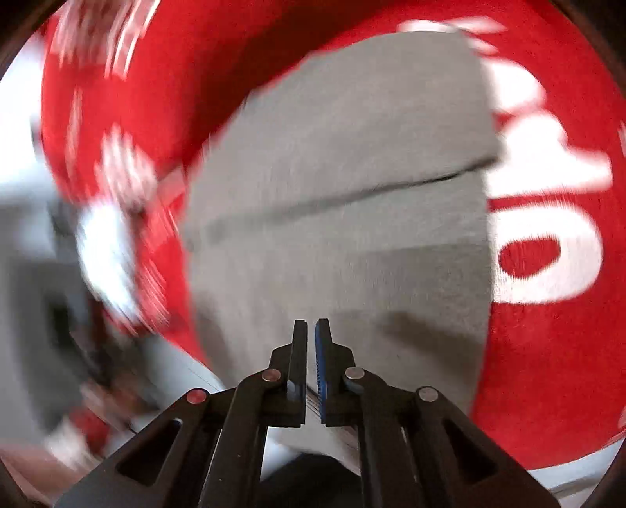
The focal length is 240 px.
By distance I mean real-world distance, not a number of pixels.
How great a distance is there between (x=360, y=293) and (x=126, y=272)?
3.040 feet

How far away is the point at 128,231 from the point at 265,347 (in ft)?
2.617

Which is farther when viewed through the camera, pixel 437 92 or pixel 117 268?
pixel 117 268

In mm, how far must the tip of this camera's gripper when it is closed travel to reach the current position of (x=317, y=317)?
58

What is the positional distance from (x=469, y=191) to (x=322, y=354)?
0.119 m

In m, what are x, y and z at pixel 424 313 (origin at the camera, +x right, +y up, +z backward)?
(0.070, -0.030, -0.130)

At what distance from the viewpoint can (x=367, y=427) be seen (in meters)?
0.052

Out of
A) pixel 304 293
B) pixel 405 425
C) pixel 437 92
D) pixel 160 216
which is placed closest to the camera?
pixel 405 425

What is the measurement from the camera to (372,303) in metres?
0.155

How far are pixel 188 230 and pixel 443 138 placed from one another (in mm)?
393

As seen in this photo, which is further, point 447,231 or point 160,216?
point 160,216

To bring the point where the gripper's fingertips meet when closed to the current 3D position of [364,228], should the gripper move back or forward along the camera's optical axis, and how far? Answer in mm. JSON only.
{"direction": "forward", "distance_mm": 31}

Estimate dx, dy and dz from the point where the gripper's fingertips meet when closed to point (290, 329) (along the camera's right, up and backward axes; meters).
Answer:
(-0.017, -0.022, -0.079)

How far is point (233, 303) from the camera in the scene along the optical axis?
0.277 metres

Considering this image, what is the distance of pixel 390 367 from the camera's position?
0.144 m

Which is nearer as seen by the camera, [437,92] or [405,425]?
[405,425]

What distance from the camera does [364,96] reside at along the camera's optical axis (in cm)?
15.8

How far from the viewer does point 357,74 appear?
0.162 metres

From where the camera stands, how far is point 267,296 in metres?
0.231

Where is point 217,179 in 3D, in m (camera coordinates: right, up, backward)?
(-0.133, 0.124, -0.321)

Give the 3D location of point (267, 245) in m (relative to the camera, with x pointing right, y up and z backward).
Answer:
(-0.040, 0.018, -0.232)

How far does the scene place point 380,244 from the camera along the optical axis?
153 millimetres

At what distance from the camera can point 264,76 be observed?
0.895ft

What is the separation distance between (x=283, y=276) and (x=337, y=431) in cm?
15.0

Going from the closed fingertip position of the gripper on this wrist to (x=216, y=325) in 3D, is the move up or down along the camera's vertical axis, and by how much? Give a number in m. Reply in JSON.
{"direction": "down", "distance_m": 0.050}

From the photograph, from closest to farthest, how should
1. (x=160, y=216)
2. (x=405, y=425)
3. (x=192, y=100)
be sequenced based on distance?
(x=405, y=425) < (x=192, y=100) < (x=160, y=216)
